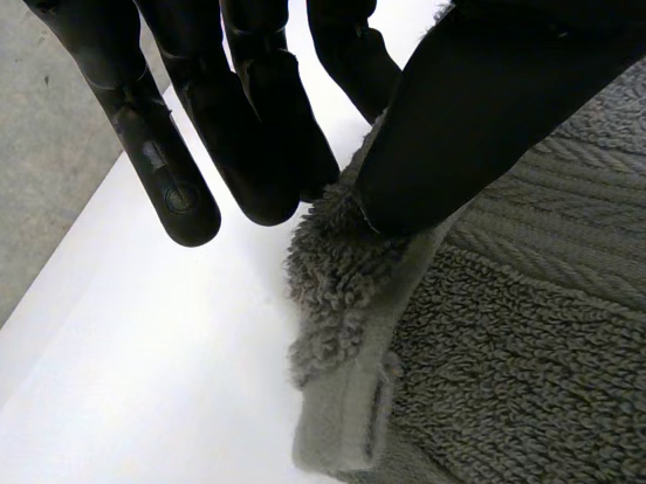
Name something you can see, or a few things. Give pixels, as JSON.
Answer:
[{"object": "towel", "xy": [343, 285]}]

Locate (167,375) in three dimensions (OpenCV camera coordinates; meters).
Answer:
(-0.085, 0.074, 0.253)

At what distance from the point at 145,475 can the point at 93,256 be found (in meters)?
0.252

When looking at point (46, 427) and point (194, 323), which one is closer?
point (194, 323)

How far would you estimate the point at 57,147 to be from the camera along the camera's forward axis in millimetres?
487

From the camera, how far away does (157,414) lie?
0.243m

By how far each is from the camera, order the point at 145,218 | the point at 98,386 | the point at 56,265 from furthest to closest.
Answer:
the point at 56,265, the point at 145,218, the point at 98,386

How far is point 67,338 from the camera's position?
14.64 inches

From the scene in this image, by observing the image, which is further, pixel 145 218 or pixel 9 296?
pixel 9 296

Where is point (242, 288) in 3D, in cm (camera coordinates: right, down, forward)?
(-4.2, 2.4, 24.2)

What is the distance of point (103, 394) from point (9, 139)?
0.320m

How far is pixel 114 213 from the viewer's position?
17.17 inches

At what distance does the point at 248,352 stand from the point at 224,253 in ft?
0.241

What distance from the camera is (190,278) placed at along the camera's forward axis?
0.283 meters

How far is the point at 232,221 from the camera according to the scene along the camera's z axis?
279 mm

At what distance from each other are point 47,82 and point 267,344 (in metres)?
0.418

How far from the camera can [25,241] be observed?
0.499 meters

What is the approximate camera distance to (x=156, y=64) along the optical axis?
50.7cm
